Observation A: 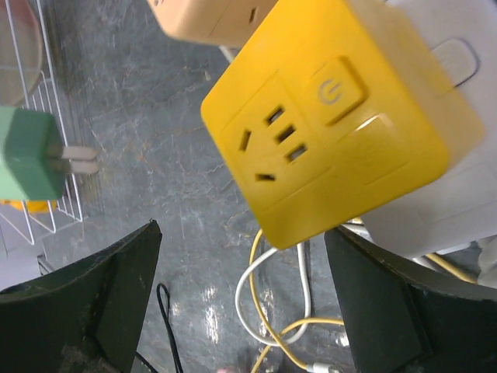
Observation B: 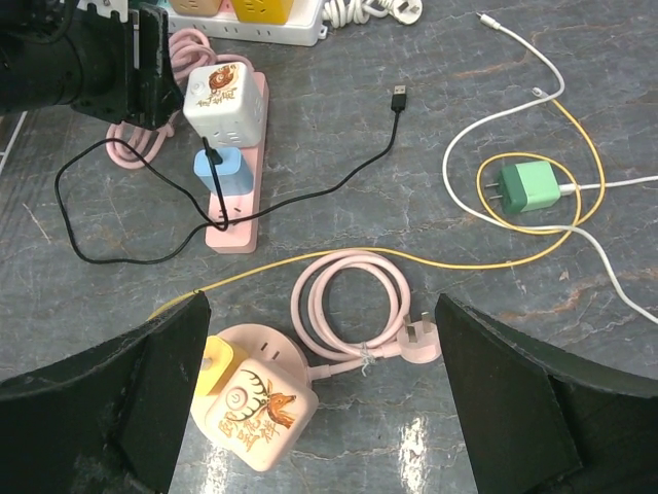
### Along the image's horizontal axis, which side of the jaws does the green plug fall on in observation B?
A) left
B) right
B

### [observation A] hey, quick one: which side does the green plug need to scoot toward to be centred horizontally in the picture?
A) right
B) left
A

